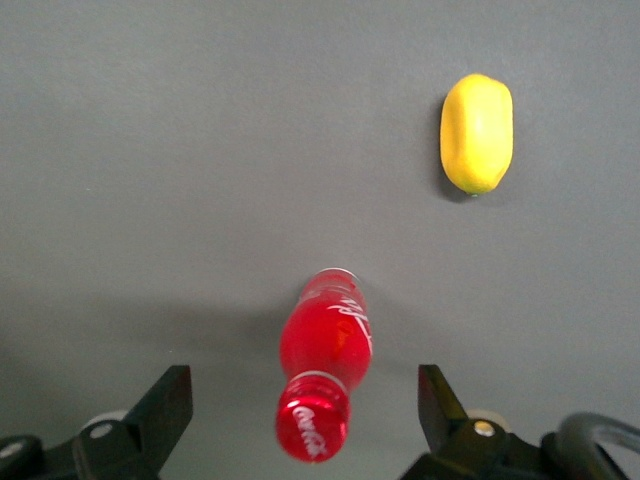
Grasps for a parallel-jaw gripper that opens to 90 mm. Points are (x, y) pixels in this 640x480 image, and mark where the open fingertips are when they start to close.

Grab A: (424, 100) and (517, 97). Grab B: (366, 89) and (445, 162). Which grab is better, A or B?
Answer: A

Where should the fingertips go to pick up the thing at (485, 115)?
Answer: [[435, 90], [504, 184]]

